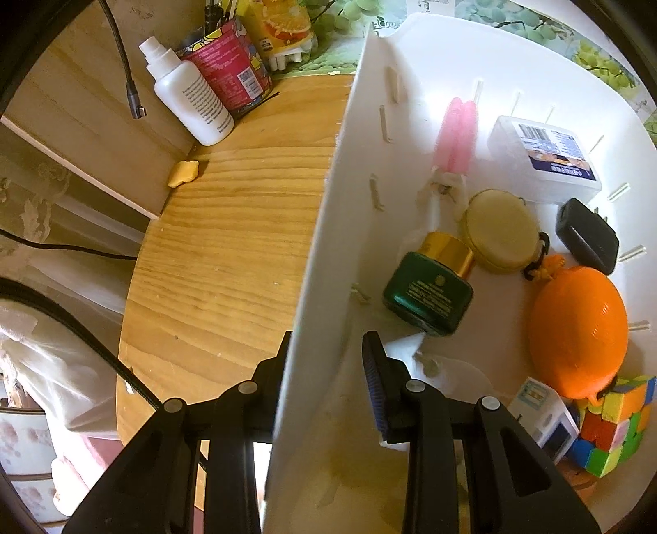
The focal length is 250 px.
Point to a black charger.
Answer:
[587,238]

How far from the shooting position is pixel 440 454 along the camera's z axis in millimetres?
46

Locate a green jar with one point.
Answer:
(427, 292)

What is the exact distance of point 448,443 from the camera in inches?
1.94

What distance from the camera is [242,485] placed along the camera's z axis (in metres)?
0.040

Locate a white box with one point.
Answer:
(542,156)

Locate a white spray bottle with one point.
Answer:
[189, 99]

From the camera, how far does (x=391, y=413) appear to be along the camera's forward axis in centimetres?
6.6

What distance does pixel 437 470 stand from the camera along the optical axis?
0.042 m

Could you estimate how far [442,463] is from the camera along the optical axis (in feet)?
0.143

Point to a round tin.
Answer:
(501, 230)

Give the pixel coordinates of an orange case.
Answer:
[579,333]

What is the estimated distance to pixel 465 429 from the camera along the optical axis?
0.060 m

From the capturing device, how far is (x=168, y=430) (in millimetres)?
52
